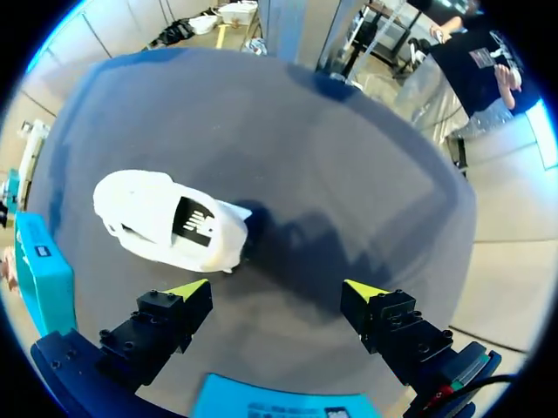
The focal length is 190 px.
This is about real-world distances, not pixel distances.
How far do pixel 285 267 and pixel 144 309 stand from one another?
219 mm

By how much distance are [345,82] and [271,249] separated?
1.047m

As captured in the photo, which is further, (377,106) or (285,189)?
(377,106)

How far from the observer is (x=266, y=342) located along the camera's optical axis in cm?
24.8

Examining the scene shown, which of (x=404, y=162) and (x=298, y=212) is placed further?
(x=404, y=162)

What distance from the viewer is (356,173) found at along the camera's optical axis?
28.9 centimetres

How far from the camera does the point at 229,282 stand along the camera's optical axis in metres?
0.255

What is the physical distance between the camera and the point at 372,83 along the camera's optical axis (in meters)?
1.237

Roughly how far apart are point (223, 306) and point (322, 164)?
0.900 feet

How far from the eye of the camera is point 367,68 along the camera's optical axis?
1.261 meters

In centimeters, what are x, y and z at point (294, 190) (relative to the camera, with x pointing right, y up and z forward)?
(2.6, 3.5, 27.6)

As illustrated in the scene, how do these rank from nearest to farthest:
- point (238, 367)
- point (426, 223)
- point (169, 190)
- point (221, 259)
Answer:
point (221, 259), point (169, 190), point (238, 367), point (426, 223)

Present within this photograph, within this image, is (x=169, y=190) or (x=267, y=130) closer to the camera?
(x=169, y=190)

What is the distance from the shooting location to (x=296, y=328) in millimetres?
255

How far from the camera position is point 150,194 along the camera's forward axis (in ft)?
0.573

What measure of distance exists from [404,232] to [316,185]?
19.8cm

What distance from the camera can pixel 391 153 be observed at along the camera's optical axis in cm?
30.2

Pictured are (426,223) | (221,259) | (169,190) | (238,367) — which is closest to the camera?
(221,259)

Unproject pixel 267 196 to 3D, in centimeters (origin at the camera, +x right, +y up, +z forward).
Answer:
(-1.5, 2.5, 27.2)

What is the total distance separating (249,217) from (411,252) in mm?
310

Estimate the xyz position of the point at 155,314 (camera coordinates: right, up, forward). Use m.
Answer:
(-0.055, -0.046, 0.060)

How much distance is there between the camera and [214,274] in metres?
0.254

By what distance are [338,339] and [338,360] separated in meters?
0.056
